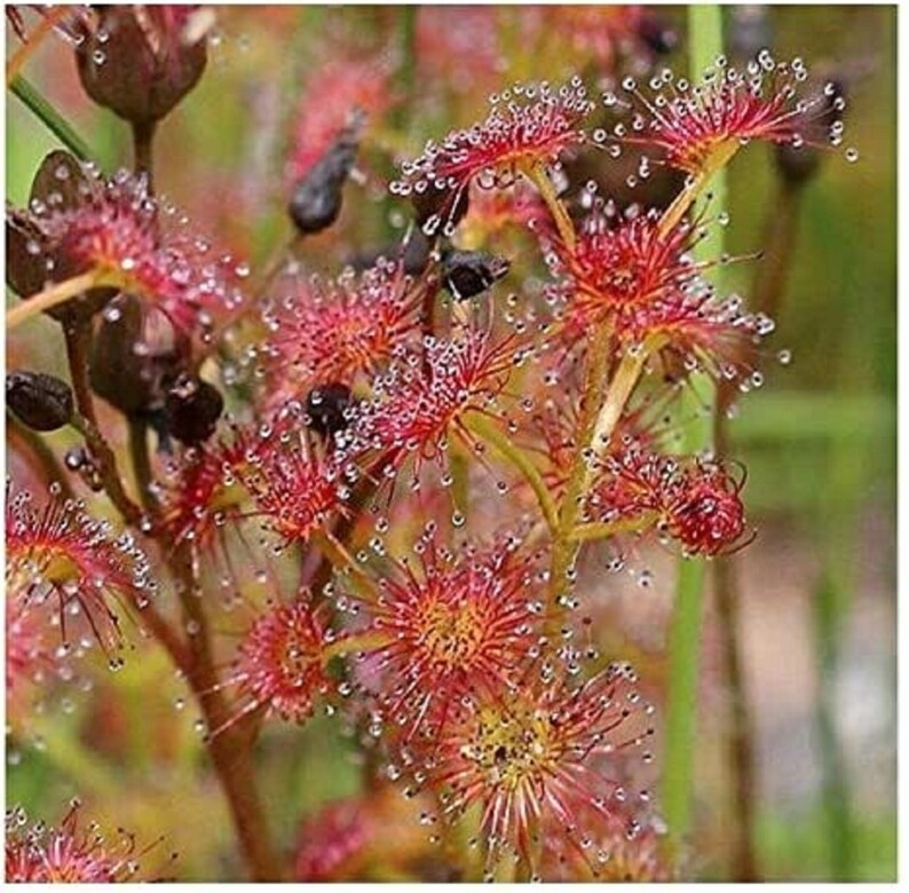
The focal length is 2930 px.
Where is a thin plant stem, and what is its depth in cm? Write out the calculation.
Pixel: (689, 571)
Edge pixels: (678, 846), (706, 5)
Apparent size = sqrt((706 - 678)^2 + (846 - 5)^2) = 841 px
Physical size: about 3.2 cm
Depth = focal length * physical size / apparent size = 2930 * 3.2 / 841 = 11.1 cm
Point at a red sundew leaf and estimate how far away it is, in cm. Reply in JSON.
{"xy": [538, 758], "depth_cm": 9.1}
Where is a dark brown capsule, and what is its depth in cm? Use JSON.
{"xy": [324, 184], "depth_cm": 10.8}
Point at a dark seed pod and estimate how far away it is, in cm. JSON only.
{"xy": [142, 58], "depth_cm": 10.1}
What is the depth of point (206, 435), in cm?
9.8
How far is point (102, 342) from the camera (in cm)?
10.1
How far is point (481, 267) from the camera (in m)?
0.09
